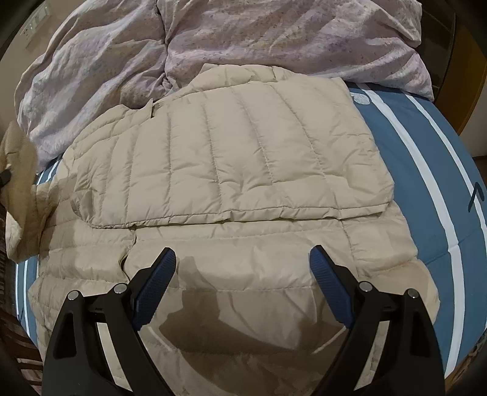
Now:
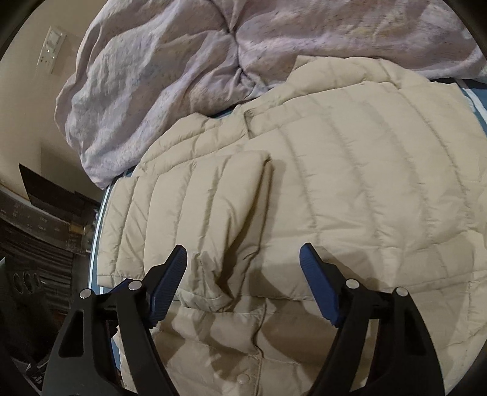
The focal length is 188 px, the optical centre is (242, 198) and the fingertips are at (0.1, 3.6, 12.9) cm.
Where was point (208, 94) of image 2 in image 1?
[134, 90]
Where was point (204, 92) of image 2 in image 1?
[131, 88]
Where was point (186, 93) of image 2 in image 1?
[119, 88]
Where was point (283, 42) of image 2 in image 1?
[198, 53]
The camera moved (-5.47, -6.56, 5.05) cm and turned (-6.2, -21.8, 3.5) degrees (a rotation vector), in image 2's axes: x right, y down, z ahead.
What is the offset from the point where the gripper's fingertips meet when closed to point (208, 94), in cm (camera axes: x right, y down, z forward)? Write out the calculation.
In image 1: (134, 90)
Lens distortion: too large to triangulate
Estimated depth ≈ 26.0 cm
Right of the camera ≈ -5.4 cm
Down from the camera ≈ -16.3 cm
Offset = (right, down, depth) - fingertips = (-5.4, -16.3, 26.0) - (0.1, 3.6, 12.9) = (-5.5, -19.9, 13.1) cm
Between the fingers? no
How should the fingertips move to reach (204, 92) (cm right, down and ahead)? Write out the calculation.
In image 1: (131, 88)
Lens distortion: too large to triangulate
Estimated depth ≈ 25.8 cm
Right of the camera ≈ -6.1 cm
Down from the camera ≈ -16.6 cm
Offset = (right, down, depth) - fingertips = (-6.1, -16.6, 25.8) - (0.1, 3.6, 12.9) = (-6.2, -20.2, 12.9) cm
Between the fingers? no
